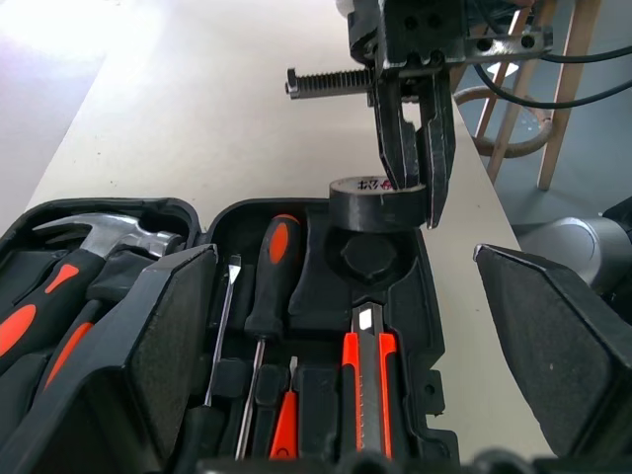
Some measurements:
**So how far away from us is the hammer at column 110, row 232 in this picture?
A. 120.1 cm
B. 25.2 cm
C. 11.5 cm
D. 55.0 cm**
B.

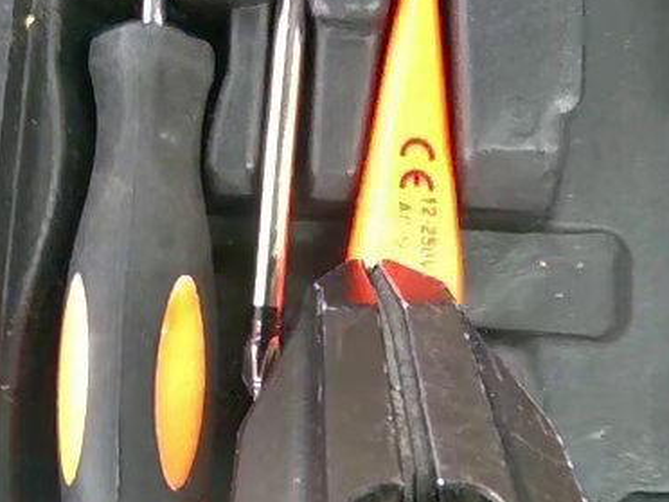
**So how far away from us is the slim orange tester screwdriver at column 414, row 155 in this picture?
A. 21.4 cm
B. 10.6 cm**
B.

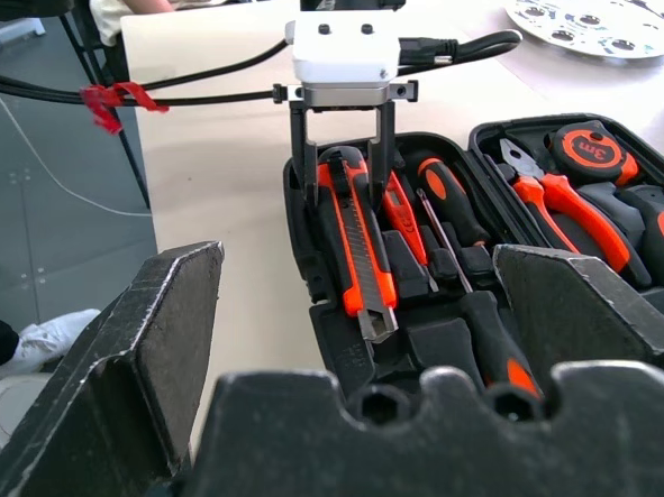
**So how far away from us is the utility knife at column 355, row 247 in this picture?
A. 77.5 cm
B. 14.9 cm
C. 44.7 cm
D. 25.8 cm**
D.

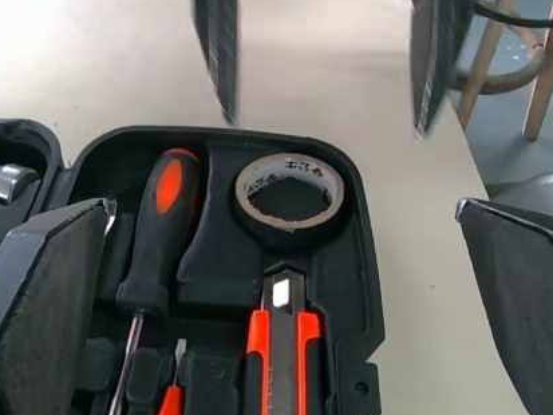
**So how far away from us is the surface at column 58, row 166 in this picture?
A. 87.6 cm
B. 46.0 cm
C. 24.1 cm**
C.

